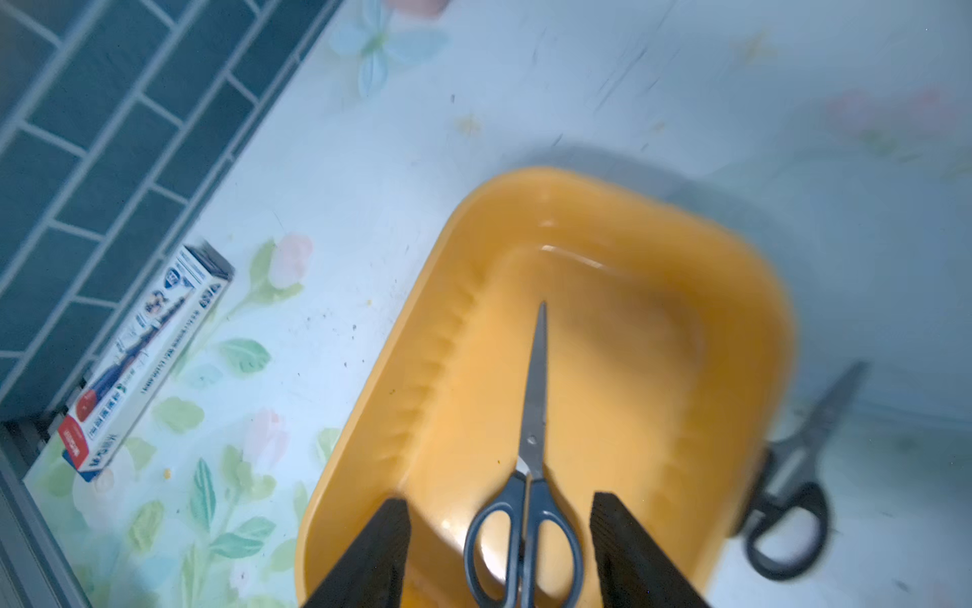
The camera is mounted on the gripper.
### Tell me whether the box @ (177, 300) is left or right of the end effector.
Left

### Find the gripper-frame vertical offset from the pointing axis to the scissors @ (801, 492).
7.0 cm down

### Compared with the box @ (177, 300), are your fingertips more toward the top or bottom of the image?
Bottom

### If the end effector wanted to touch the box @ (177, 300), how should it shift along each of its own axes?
25.1 cm left, 2.6 cm down and 18.3 cm forward

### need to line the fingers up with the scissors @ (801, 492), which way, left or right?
Right

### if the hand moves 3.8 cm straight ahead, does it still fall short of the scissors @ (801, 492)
Yes

